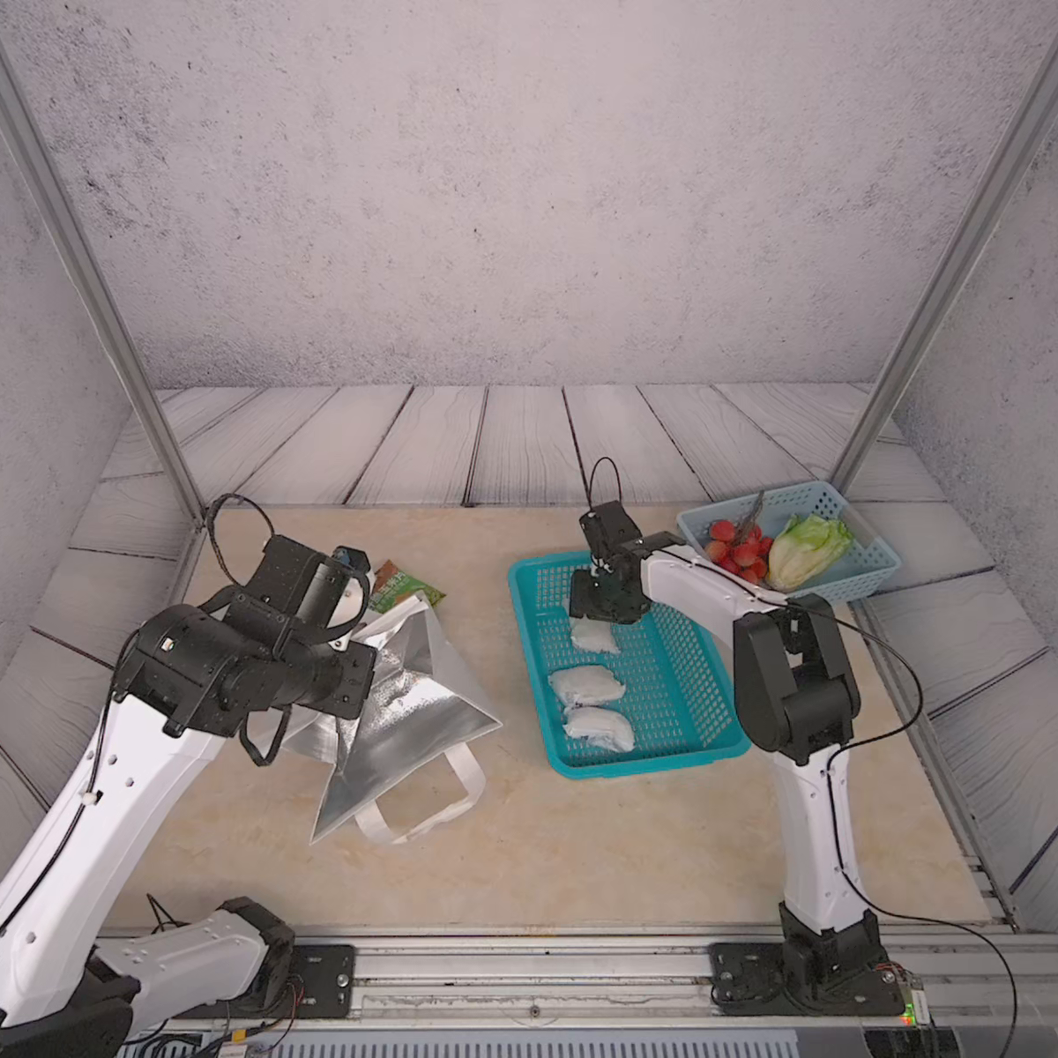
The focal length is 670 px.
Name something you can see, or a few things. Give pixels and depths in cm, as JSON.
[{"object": "green lettuce head", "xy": [807, 546], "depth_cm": 108.6}]
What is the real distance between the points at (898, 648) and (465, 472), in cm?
77.6
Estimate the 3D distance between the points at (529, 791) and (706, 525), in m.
0.554
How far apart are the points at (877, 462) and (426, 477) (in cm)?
78.9
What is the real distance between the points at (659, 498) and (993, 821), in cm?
68.9
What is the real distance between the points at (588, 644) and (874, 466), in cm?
61.3
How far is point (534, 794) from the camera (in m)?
0.891
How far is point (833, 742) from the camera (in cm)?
61.1
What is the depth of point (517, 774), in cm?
91.1
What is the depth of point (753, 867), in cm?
83.6
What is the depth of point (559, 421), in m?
1.131
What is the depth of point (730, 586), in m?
0.670
